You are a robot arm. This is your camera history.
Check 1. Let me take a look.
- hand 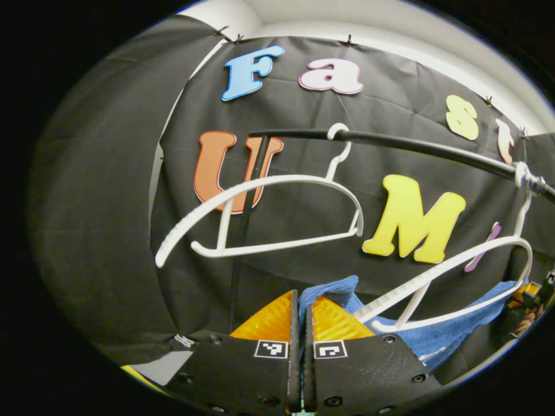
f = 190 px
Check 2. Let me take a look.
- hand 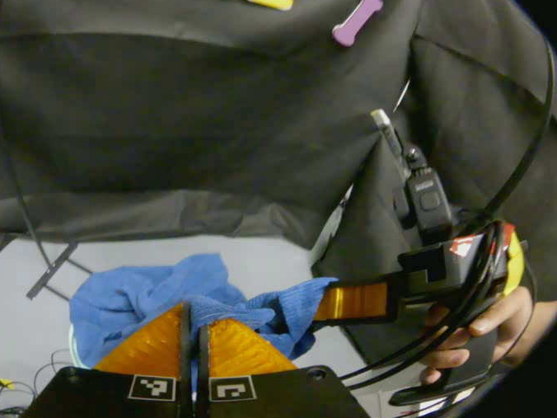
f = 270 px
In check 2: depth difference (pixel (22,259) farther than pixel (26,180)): 12.1 centimeters
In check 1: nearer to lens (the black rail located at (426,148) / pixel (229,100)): the black rail located at (426,148)
